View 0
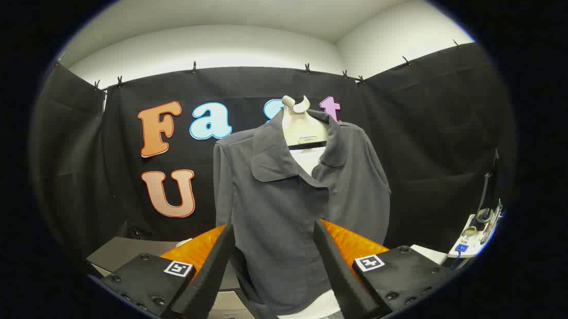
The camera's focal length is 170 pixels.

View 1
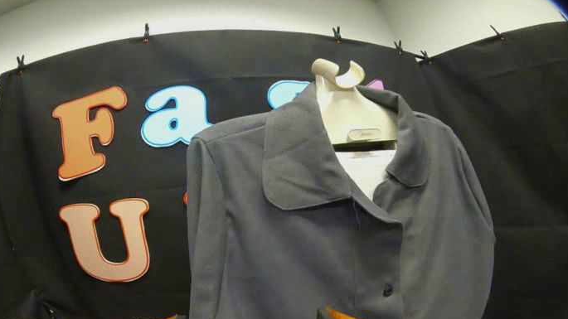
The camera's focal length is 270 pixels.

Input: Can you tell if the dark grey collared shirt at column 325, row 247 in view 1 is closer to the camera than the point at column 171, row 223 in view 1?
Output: yes
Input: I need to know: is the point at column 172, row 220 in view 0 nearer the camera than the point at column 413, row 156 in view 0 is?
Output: yes
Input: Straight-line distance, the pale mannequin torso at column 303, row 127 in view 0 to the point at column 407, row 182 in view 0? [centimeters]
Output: 125.8
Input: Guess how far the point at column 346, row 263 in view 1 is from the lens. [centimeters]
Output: 27.0
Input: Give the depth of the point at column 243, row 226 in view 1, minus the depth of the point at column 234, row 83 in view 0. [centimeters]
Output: -63.6
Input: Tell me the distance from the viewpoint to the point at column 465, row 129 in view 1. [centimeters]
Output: 118.8
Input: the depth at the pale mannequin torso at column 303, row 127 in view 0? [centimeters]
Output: 40.2
